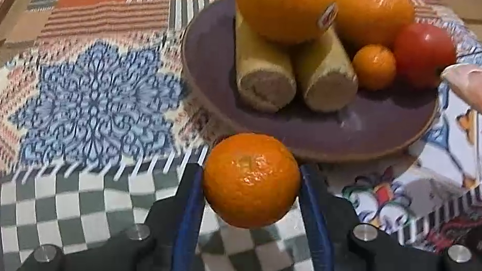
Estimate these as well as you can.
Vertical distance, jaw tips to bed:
4.3 cm
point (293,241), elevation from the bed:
0.0 cm
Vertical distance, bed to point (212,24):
2.5 cm
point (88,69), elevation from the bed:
0.0 cm
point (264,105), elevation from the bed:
1.7 cm
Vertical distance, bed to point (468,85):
8.1 cm
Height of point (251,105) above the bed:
1.6 cm
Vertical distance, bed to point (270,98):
2.2 cm
